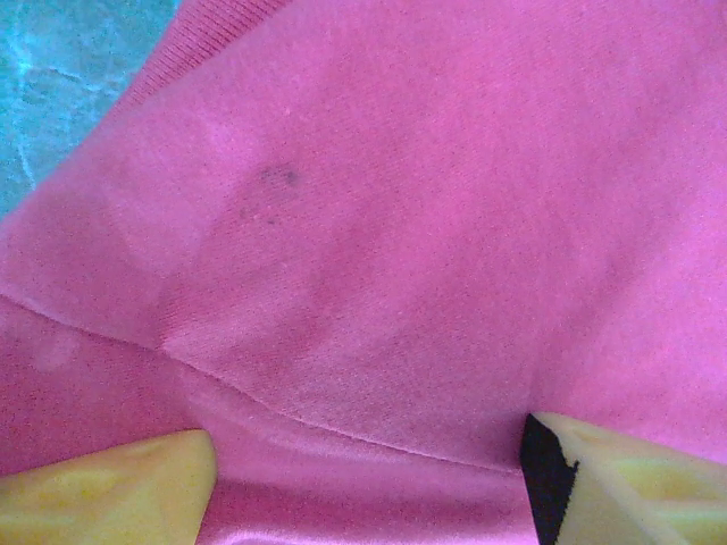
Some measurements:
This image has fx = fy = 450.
From where the picture was taken, the surface at (80, 354) is about 9.0 centimetres away.
Of the surface at (393, 509) and the surface at (634, 479), the one nearer the lens is the surface at (634, 479).
The z-distance from the camera to the surface at (108, 434) is 9.2 centimetres.
The distance from the camera to the surface at (587, 200) comes out to 9.2 centimetres.
The surface at (215, 119) sits 8.0 centimetres from the camera.
The distance between the lens and the surface at (686, 501) is 6.3 centimetres.
Going straight from the surface at (393, 509) to the surface at (634, 479) covers 5.4 centimetres.
